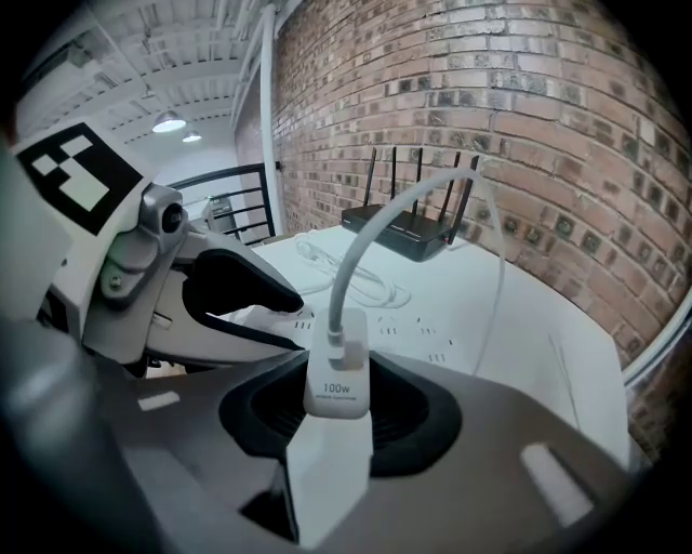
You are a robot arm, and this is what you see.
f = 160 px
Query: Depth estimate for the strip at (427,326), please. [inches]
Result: About 7.3 in.
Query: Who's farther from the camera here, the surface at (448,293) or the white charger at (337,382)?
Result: The surface at (448,293).
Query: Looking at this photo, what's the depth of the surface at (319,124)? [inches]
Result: About 28.0 in.
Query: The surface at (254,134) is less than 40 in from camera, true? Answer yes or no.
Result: No.
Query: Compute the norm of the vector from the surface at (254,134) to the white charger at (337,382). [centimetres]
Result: About 279.9 cm.
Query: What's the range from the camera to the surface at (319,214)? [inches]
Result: About 41.3 in.
